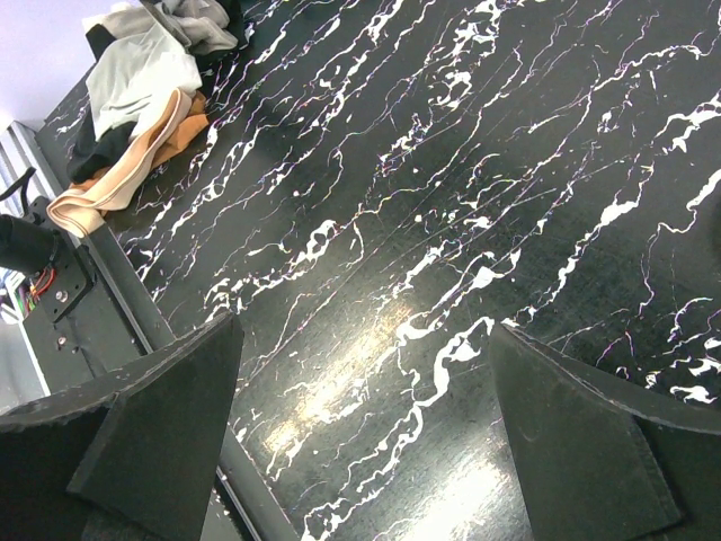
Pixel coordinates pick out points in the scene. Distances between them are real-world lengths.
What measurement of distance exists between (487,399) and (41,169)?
70.0cm

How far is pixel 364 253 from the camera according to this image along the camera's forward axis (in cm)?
40.3

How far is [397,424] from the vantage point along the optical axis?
348 millimetres

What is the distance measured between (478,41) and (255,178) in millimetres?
266

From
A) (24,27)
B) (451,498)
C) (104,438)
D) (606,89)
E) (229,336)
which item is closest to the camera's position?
(104,438)

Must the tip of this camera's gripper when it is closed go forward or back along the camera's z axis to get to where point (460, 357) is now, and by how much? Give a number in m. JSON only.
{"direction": "forward", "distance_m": 0.196}

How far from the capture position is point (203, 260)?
18.66 inches

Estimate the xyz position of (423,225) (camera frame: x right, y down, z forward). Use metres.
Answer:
(0.051, -0.043, 0.390)

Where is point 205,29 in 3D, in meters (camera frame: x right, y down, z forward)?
(-0.186, -0.287, 0.511)

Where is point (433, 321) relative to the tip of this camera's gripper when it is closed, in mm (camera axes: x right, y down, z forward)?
(57, 19, 211)

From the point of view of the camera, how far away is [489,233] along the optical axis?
36.5cm

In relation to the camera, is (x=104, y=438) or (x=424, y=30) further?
(x=424, y=30)

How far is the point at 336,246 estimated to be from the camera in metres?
0.416

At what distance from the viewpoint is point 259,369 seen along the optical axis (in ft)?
1.343

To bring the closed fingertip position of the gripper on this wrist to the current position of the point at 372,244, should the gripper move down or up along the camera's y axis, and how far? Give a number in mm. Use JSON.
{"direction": "up", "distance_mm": 48}

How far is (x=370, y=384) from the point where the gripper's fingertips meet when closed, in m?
0.228

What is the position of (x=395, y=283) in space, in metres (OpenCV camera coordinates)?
(0.027, 0.007, 0.382)

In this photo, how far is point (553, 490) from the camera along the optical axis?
9.7cm

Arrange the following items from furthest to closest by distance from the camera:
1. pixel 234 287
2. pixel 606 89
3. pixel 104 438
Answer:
pixel 234 287 > pixel 606 89 > pixel 104 438

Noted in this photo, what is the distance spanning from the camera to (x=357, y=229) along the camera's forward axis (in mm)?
413

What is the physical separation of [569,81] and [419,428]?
1.044 ft

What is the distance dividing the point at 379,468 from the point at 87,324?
384 millimetres

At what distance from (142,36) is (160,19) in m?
0.088

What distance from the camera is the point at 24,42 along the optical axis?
652mm

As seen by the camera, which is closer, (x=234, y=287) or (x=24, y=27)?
(x=234, y=287)

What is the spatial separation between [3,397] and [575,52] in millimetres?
725
